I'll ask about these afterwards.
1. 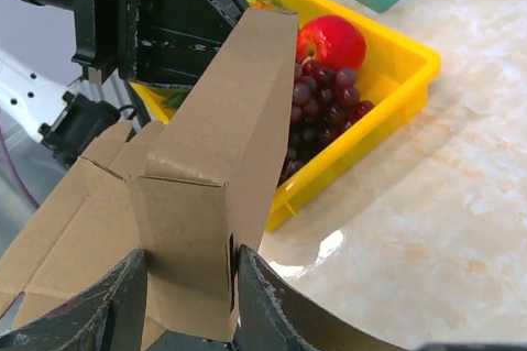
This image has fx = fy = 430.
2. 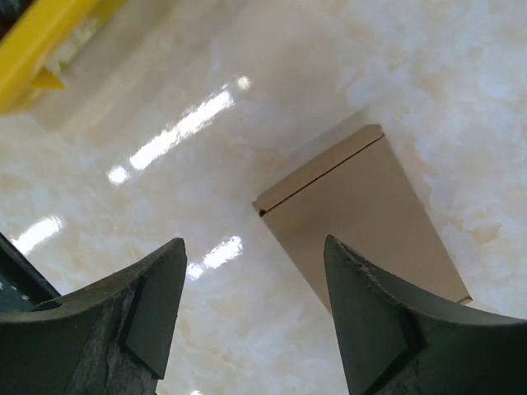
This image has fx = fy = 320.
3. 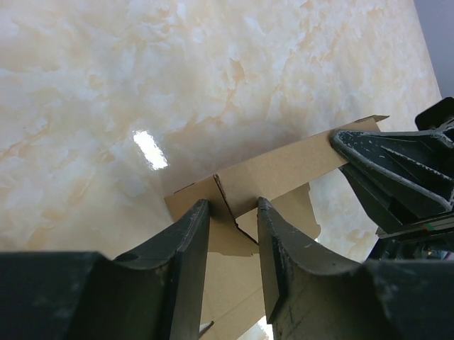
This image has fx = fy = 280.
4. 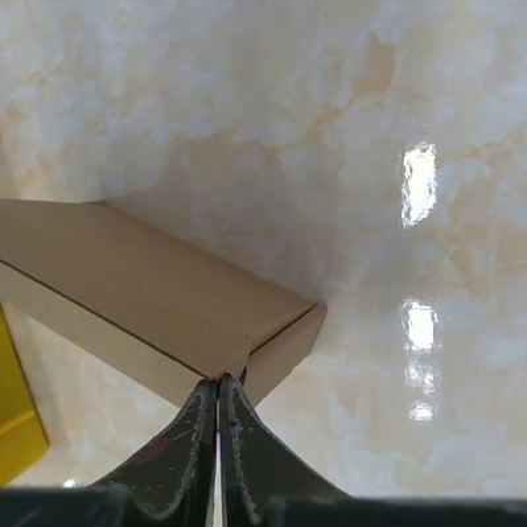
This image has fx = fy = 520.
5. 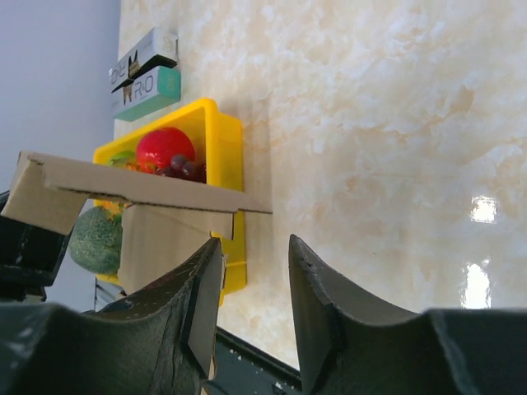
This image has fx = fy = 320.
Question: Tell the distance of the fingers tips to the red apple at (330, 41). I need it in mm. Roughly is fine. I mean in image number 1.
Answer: 373

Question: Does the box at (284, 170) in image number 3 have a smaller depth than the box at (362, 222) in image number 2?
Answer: yep

